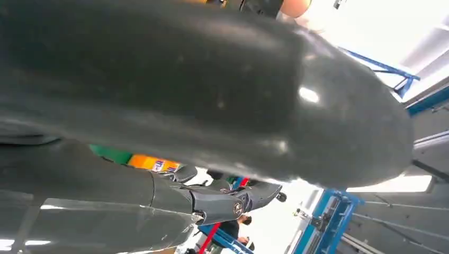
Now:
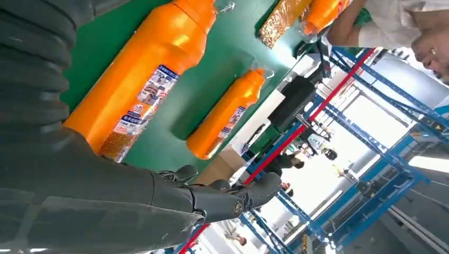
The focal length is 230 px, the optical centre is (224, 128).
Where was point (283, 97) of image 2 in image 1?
hidden
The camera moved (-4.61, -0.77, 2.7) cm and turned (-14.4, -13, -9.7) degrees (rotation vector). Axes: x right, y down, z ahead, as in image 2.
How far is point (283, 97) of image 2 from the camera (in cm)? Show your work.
In image 1: hidden, so can't triangulate
Depth by eye ≈ 97.3 cm
